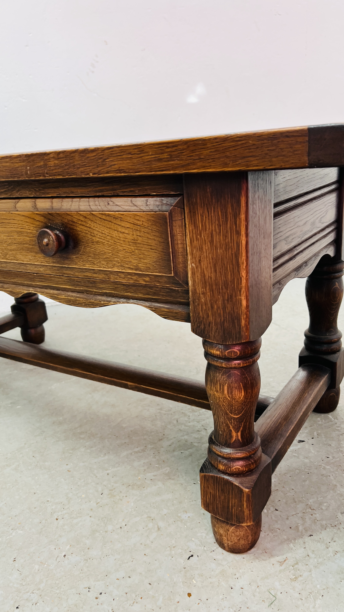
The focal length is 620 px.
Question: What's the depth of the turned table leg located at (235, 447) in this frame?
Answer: 0.759 m

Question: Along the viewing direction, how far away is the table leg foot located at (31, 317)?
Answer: 1.482 m

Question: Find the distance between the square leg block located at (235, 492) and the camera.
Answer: 0.756 m

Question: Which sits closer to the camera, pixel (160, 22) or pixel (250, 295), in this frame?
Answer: Pixel (250, 295)

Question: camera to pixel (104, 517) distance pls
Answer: 0.881 m

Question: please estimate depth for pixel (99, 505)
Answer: 0.907 m

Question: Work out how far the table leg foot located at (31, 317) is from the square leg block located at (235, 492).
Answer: 0.859 m

